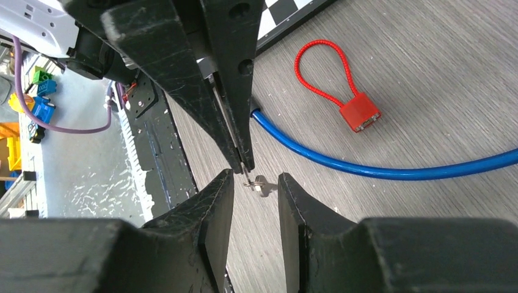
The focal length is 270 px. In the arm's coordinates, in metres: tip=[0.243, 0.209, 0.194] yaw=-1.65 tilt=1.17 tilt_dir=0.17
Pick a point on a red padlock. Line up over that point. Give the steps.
Red padlock: at (361, 112)
Going straight down, the gripper lands at: (335, 193)
Offset right in the image ≈ 0.038 m
Offset up in the image ≈ 0.084 m
Image right, in the arm's axes = (cos(yaw), sin(yaw)) = (cos(-1.65), sin(-1.65)) = (-0.079, -0.997)
Image up, in the arm's axes = (-sin(yaw), cos(yaw)) = (0.997, -0.079)
Move = offset right * image right + offset up * image up = 0.038 * (-0.079, -0.997) + 0.084 * (0.997, -0.079) = (0.081, -0.045) m
New position = tip + move = (0.243, 0.209) + (0.081, -0.045) = (0.324, 0.164) m
Distance to move = sqrt(0.081^2 + (-0.045)^2) = 0.093 m
Lined up already (within 0.02 m)? 0.093 >= 0.02, so no
